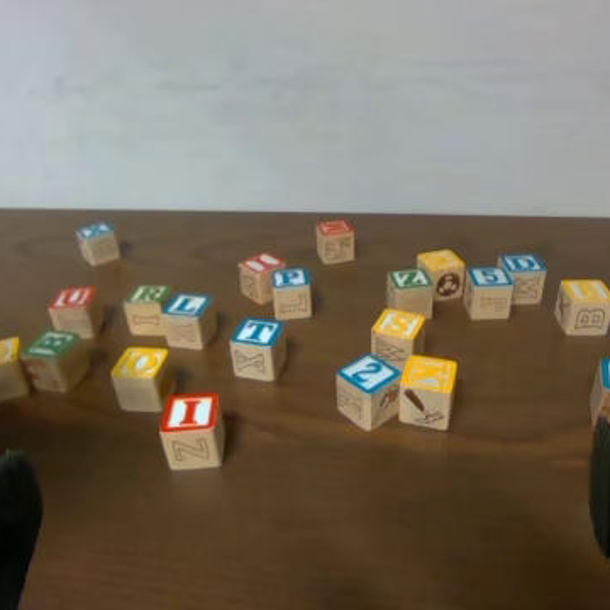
Prompt: After turning the printed photo 180 degrees, which side of the wooden cube @ column 190, row 429 is the J-marked block @ column 368, row 380 on, right or left?
Response: left

Prompt: Which way, left or right in the camera view, would the J-marked block @ column 368, row 380 need to slide to close the horizontal gap with the wooden cube @ column 190, row 429?
Response: left

